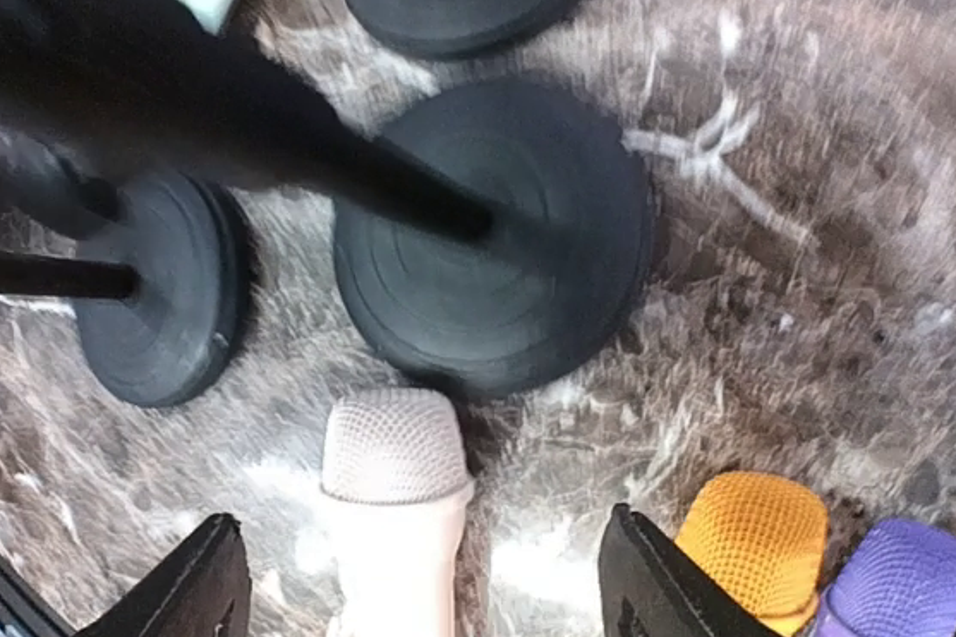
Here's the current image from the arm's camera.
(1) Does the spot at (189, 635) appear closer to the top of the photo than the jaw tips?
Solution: no
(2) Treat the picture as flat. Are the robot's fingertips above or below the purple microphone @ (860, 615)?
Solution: above
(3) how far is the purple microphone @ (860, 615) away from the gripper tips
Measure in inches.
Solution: 5.1 inches
